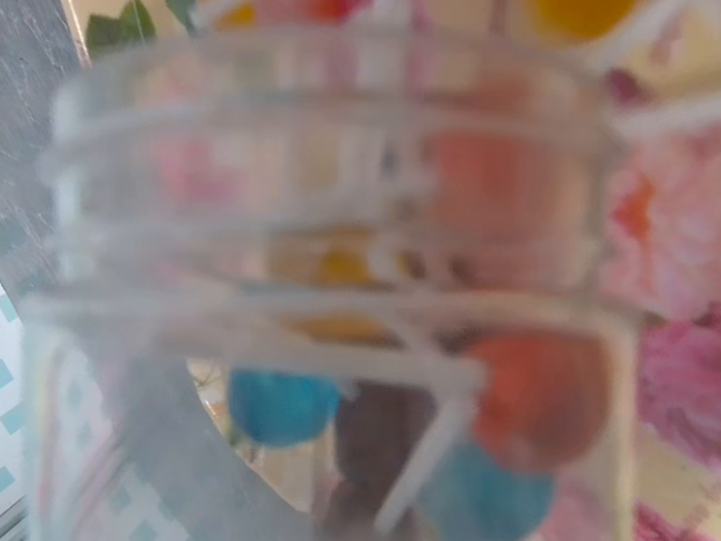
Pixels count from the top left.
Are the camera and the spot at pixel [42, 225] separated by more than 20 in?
No.

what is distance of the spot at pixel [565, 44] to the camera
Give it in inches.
Looks like 3.6 in.

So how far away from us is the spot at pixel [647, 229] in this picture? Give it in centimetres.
The camera is 9.7 cm from the spot at pixel [647, 229].

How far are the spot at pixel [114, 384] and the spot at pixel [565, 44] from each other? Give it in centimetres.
Around 7.5 cm.

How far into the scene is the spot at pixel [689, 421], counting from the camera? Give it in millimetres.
About 110 mm from the camera.

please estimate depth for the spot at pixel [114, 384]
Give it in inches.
Approximately 2.9 in.

